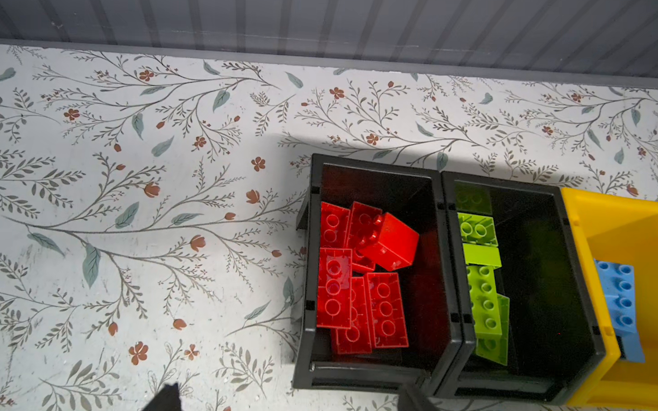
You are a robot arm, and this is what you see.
Estimate depth: the surface at (558, 52). Answer in cm. Round it.
54 cm
What's the distance from my viewpoint to the surface at (565, 299)? Answer in cm. Round it.
29 cm
Need to know the nearer one: the surface at (148, 271) or the surface at (35, 0).
The surface at (148, 271)
